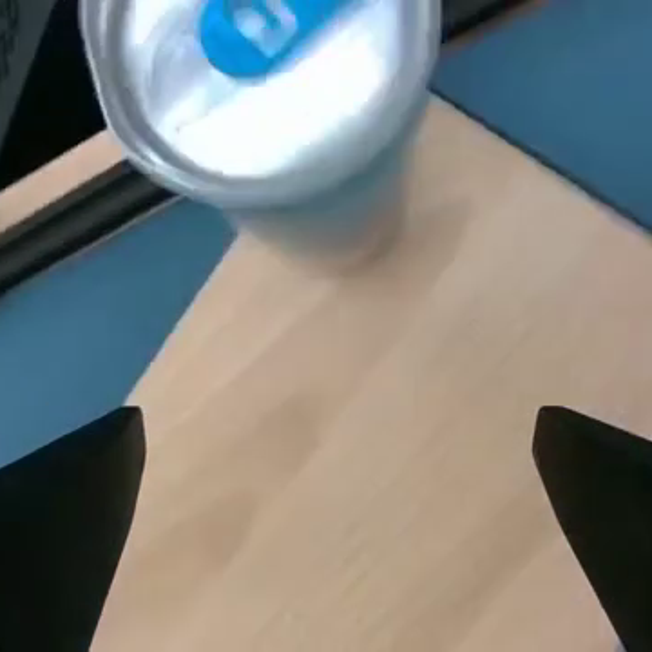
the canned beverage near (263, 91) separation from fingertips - 61 millimeters
